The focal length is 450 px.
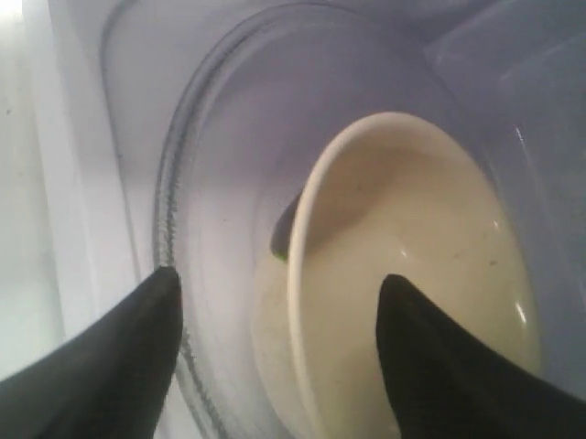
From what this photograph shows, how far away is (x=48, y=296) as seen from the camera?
0.178 meters

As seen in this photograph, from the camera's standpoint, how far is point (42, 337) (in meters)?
0.172

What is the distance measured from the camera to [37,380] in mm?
72

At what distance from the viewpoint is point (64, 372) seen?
7.4 centimetres

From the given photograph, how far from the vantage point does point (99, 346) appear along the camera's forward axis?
0.082 m

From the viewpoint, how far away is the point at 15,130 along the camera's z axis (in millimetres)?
187

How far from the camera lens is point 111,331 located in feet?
0.283
